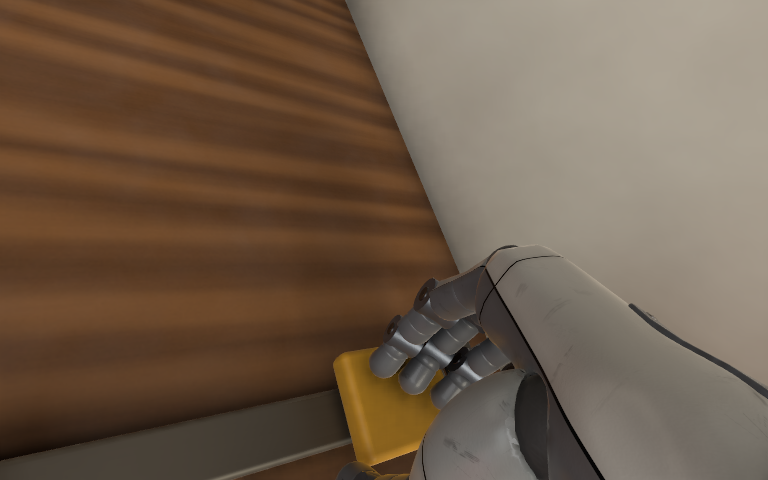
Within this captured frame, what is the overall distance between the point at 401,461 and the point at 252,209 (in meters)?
0.164

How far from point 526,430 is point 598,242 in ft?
0.617

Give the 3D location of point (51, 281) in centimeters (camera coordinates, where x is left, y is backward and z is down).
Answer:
(14.2, -18.6, 1.8)

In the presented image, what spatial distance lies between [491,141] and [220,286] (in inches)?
8.08

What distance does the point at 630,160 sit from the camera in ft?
0.768

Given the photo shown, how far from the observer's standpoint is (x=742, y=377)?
73mm

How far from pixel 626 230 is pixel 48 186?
0.292 m

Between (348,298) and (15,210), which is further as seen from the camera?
(348,298)

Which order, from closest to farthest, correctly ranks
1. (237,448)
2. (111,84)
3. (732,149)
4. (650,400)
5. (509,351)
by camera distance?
1. (650,400)
2. (509,351)
3. (237,448)
4. (732,149)
5. (111,84)

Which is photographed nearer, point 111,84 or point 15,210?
point 15,210

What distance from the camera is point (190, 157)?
258mm

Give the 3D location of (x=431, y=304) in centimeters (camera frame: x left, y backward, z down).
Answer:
(-1.9, -17.2, 2.5)

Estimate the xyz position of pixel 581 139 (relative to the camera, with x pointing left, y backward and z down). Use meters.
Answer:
(-0.116, -0.256, -0.059)

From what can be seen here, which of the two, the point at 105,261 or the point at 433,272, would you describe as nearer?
the point at 105,261

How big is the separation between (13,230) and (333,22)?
345 millimetres

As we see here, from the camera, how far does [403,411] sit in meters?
0.203

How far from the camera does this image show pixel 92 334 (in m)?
0.183

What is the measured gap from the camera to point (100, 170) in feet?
0.734

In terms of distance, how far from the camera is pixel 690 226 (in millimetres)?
211

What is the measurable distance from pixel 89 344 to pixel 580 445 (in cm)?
18.9

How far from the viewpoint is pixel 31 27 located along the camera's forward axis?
0.811 feet

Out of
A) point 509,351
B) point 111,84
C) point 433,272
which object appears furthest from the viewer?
point 433,272

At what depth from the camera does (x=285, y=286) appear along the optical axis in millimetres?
245
